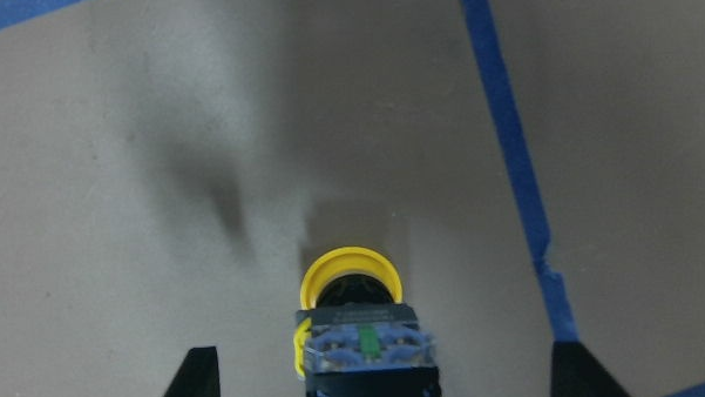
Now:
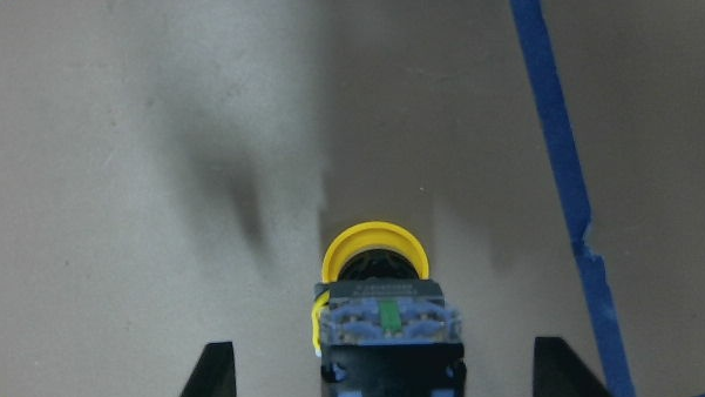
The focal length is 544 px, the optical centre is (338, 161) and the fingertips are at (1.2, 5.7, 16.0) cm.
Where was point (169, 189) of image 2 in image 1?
[150, 220]
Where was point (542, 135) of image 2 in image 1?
[504, 163]
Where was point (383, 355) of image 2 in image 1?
[364, 381]
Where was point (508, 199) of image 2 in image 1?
[474, 222]
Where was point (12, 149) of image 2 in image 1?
out of view
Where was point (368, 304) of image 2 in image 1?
[349, 331]
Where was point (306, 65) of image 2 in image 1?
[282, 100]
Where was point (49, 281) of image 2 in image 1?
[30, 312]
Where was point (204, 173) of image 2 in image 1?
[185, 203]
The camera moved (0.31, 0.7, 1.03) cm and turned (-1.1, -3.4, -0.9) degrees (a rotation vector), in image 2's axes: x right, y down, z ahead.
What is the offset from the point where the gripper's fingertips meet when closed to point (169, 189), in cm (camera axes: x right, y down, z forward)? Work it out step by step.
Same point in image 1: (150, 220)
Lens distortion: small
Without the rotation = (150, 220) rotated by (1.1, 3.4, 0.9) degrees = (185, 206)
Shift in y = 206 - 189 = 17 px
Pixels from centre = 206 - 161 = 45 px
Depth = (focal length * move down - pixels from centre * move ahead) / shift = (544 * 0.7 - 45 * 1.03) / 17 = (380.8 - 46.35) / 17 = 334.45 / 17 = 19.7 cm
Right of the camera = (x - centre x) * depth / focal length = (169 - 338) * 19.7 / 544 = -6.1 cm
Down from the camera = (y - centre y) * depth / focal length = (189 - 161) * 19.7 / 544 = 1.0 cm
From the fingertips = (right, down, depth) - fingertips = (-6.1, 1.0, 19.7) - (1.2, 5.7, 16.0) = (-7.3, -4.7, 3.7) cm
Between the fingers? no
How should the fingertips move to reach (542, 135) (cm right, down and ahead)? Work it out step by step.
Same point in image 1: (504, 163)
Lens distortion: small
Without the rotation = (504, 163) rotated by (1.1, 3.4, 0.9) degrees = (540, 155)
Shift in y = 155 - 135 = 20 px
Pixels from centre = 155 - 161 = -6 px
Depth = (focal length * move down - pixels from centre * move ahead) / shift = (544 * 0.7 - (-6) * 1.03) / 20 = (380.8 - (-6.18)) / 20 = 386.98 / 20 = 19.3 cm
Right of the camera = (x - centre x) * depth / focal length = (542 - 338) * 19.3 / 544 = 7.2 cm
Down from the camera = (y - centre y) * depth / focal length = (135 - 161) * 19.3 / 544 = -0.9 cm
From the fingertips = (right, down, depth) - fingertips = (7.2, -0.9, 19.3) - (1.2, 5.7, 16.0) = (6.0, -6.6, 3.3) cm
Between the fingers? no
